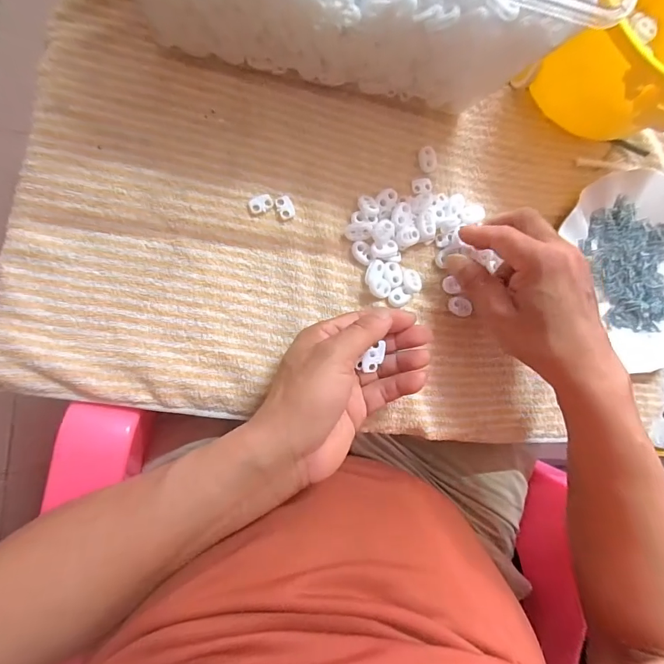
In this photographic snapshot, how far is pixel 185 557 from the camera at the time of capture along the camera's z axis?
0.802 ft

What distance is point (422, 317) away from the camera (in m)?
0.344

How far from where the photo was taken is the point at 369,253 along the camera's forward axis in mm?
332

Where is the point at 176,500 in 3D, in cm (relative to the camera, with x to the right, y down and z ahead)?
(-9.1, 9.8, 23.4)

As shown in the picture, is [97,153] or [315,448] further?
[97,153]

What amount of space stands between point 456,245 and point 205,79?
24.0 cm

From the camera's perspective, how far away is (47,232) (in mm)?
281

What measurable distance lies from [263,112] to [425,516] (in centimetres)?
33.5

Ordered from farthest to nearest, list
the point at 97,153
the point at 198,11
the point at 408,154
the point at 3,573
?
the point at 408,154
the point at 97,153
the point at 198,11
the point at 3,573

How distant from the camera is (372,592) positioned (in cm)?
24.2

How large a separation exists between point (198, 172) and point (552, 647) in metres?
0.530

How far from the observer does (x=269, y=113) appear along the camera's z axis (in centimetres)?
32.4

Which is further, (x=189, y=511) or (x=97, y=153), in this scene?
(x=97, y=153)

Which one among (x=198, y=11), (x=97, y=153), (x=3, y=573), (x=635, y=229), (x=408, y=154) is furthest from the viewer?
(x=635, y=229)

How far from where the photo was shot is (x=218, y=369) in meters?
0.304

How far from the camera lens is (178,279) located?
301 millimetres

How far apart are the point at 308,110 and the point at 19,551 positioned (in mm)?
364

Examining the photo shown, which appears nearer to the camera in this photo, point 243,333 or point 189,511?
point 189,511

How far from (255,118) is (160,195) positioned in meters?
0.097

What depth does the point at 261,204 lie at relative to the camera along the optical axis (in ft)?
1.033

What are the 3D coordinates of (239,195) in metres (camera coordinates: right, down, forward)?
(-0.072, -0.107, 0.315)

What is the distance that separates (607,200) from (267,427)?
14.82 inches

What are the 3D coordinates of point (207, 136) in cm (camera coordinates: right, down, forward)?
(-9.6, -15.0, 31.2)
